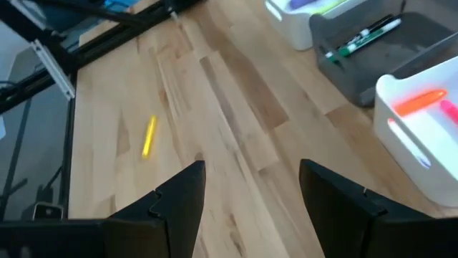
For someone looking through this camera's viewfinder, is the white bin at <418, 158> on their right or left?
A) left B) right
B
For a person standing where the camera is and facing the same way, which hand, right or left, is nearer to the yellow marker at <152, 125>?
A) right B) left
B
